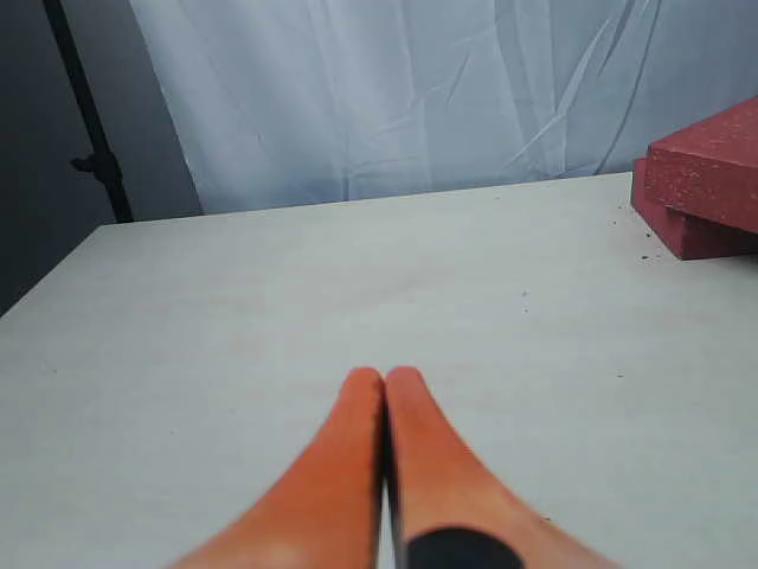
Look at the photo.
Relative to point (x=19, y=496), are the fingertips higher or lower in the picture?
higher
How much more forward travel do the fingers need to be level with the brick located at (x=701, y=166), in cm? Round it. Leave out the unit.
35
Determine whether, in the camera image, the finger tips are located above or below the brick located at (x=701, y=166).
below
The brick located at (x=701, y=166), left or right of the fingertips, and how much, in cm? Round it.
right 25
